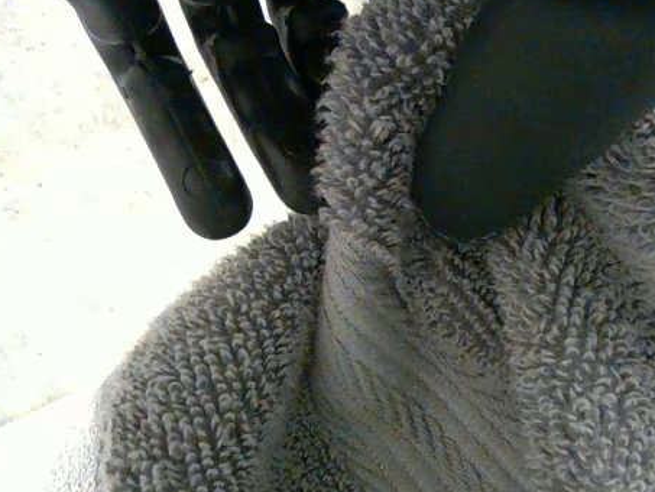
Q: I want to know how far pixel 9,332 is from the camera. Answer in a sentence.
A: I'd say 632mm.
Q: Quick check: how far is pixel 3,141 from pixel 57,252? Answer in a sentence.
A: It comes to 123mm.
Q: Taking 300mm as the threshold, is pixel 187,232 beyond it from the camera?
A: Yes.
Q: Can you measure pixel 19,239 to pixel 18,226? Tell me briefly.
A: Around 14mm, point to point.
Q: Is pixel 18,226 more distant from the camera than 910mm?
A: No.
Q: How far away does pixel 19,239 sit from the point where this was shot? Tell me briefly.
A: 614mm, roughly.
